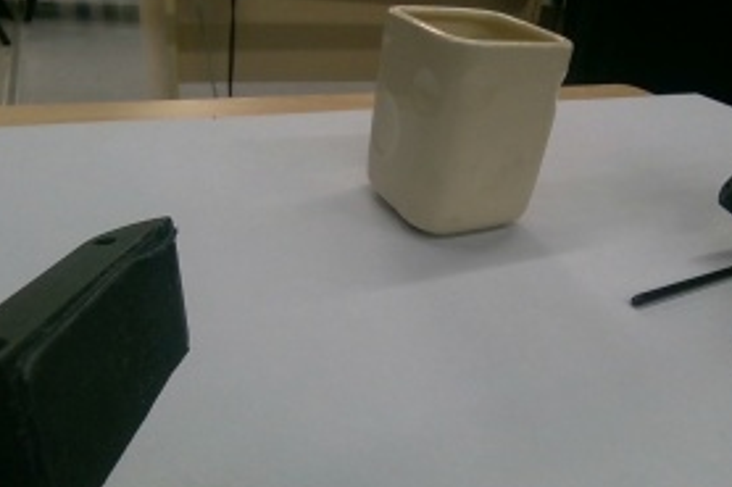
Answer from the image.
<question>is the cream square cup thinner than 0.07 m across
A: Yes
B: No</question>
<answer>B</answer>
